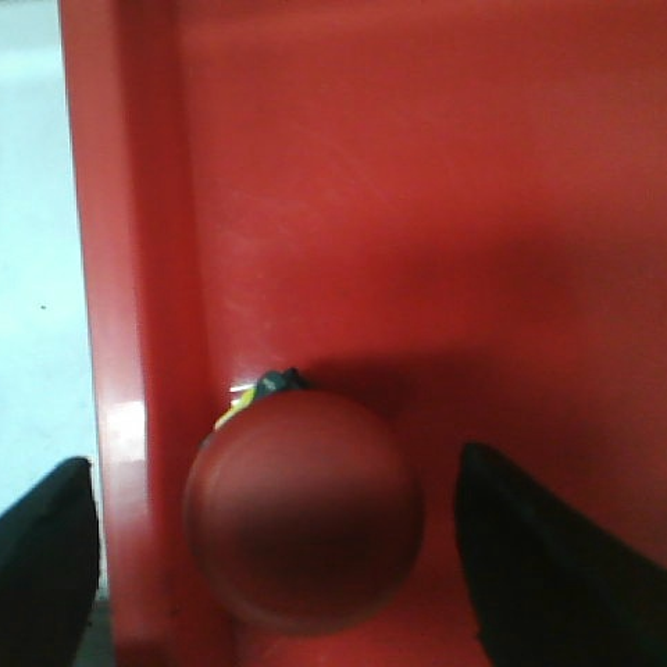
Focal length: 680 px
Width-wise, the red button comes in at 37 mm.
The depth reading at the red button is 109 mm.
